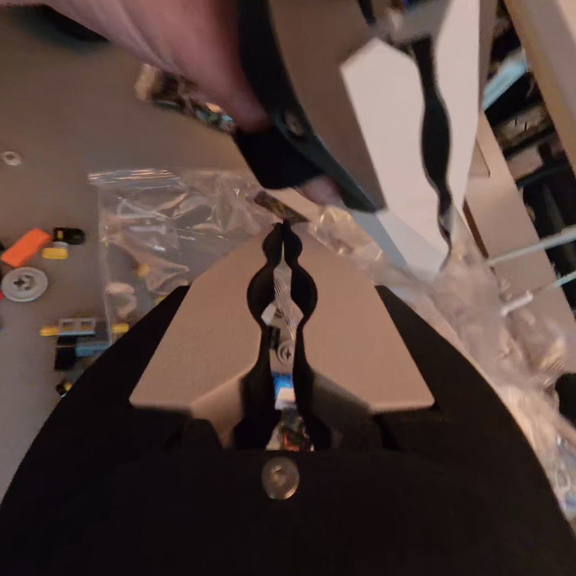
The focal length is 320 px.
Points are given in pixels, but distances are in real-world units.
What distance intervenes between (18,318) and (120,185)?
96 mm

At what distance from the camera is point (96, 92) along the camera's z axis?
20.8 centimetres

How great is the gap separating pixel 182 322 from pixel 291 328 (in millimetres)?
163

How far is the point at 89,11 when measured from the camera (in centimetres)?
7.7

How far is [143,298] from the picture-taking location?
0.199 meters

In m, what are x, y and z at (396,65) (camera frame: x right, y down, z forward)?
(0.027, -0.056, 0.075)

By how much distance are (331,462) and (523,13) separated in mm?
320

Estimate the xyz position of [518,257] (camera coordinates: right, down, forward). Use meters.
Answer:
(0.316, -0.045, 0.442)

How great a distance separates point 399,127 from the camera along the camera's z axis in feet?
0.271

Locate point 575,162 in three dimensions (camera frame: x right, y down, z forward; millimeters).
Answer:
(187, -83, 203)

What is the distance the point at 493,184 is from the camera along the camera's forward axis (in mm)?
463

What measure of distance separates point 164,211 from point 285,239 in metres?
0.128

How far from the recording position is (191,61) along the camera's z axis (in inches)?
3.05

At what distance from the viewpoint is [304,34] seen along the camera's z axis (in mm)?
58

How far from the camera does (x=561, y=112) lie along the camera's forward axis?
0.205m

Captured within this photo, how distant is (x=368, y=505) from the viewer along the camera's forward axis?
0.050 metres

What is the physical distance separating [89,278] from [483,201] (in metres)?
0.475

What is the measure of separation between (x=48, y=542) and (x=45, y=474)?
13mm
